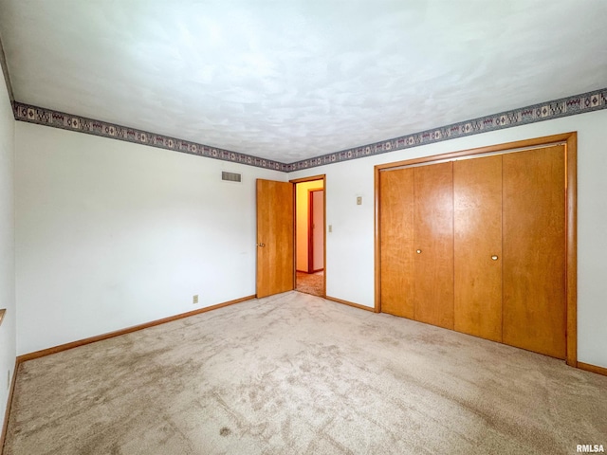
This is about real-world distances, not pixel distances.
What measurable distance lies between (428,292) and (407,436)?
200cm

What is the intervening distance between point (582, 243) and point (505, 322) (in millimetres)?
1046

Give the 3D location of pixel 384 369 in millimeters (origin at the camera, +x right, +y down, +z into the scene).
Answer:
(730, 1277, 2246)

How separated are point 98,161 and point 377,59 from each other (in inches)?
119

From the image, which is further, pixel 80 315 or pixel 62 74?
pixel 80 315

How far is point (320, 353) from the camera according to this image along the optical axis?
2.54m

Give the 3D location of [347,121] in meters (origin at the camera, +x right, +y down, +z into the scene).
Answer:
(0.50, -1.20, 2.83)

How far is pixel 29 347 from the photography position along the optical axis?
2408mm

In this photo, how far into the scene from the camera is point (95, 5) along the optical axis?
1.29 m

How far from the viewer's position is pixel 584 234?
87.8 inches

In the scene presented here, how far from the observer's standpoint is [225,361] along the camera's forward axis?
237 cm

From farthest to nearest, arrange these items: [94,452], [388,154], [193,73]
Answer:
[388,154] > [193,73] > [94,452]

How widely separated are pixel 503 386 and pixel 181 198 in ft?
13.1

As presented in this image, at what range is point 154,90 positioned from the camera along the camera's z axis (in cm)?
213

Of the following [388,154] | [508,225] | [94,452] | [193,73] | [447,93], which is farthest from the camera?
[388,154]

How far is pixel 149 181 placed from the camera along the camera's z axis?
10.4 ft

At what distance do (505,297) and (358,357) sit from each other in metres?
1.73

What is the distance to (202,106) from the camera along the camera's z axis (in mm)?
2426

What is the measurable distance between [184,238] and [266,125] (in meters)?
1.92

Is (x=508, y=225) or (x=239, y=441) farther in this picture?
(x=508, y=225)

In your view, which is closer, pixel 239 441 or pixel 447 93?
pixel 239 441

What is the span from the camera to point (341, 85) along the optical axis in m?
2.07

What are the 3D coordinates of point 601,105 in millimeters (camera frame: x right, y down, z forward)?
(2583, -1055, 2160)
